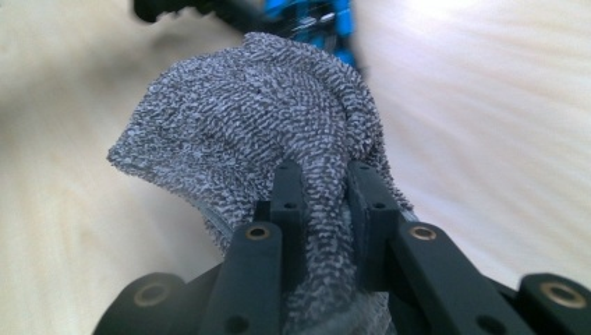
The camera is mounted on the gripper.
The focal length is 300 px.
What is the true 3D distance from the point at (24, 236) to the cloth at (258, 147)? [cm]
Roughly 20.4 centimeters.
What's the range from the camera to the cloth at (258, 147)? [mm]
About 102 millimeters from the camera.
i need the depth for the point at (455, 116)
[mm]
Estimated at 174 millimeters.
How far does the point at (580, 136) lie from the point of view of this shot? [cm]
15.3 centimeters from the camera.
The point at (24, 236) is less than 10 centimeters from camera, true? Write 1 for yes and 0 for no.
0
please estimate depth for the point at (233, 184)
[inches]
Approximately 3.8 inches.
